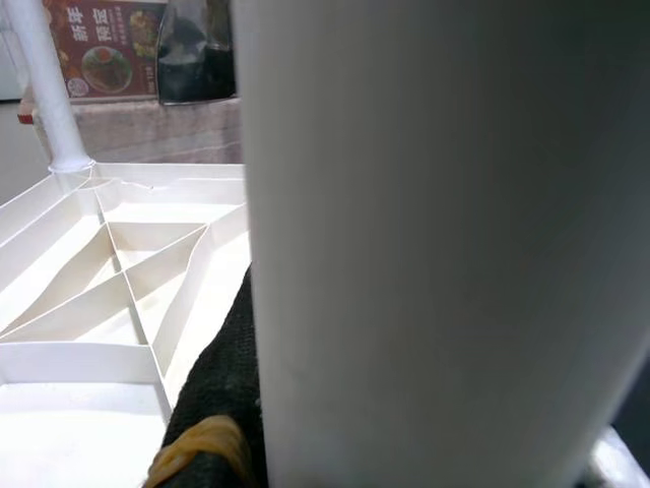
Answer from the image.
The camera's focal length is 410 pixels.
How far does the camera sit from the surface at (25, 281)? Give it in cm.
36.9
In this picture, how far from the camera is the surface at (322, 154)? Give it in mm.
51
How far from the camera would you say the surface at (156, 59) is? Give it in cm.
84.6
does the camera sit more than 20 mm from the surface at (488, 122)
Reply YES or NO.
YES
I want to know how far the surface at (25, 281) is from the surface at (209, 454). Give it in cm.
39.7
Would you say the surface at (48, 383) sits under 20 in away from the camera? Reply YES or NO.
YES
